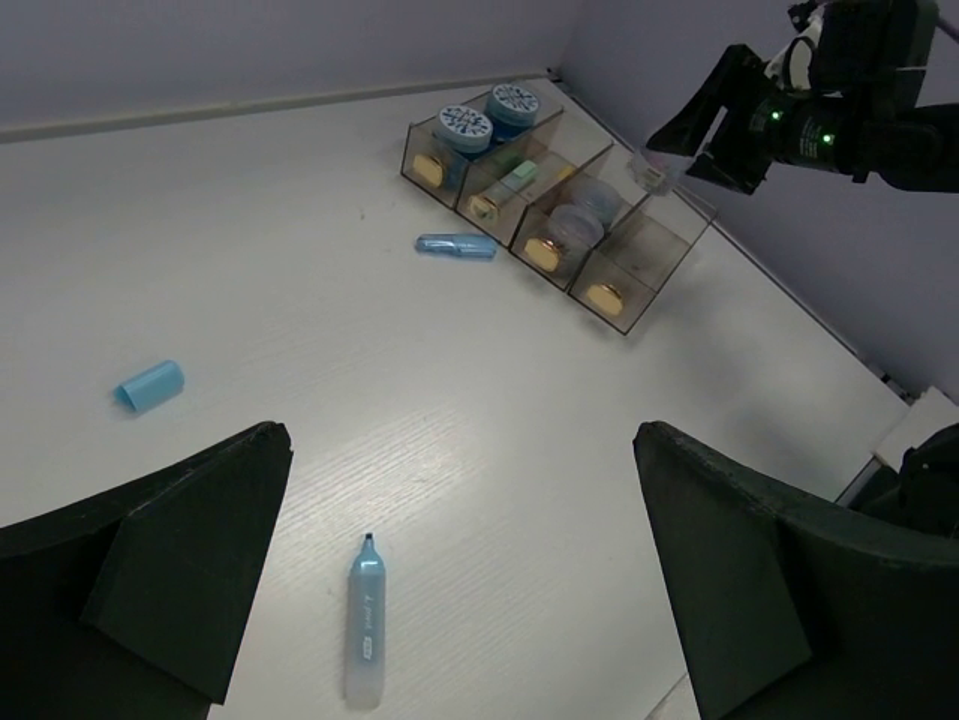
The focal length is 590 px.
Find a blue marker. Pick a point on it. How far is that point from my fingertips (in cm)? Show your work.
Where the fingertips would meet: pixel (460, 432), depth ≈ 14.9 cm
Blue marker: pixel (363, 621), depth ≈ 36.7 cm
Forward = object depth - fingertip depth = 36.7 - 14.9 = 21.8 cm
Right of the fingertips ≈ -7.0 cm
Down from the fingertips ≈ 14.3 cm
Distance = sqrt(forward^2 + right^2 + down^2) = sqrt(21.8^2 + (-7.0)^2 + 14.3^2) = 27.0 cm
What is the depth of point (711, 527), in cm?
10.3
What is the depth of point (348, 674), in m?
0.354
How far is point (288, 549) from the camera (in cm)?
39.0
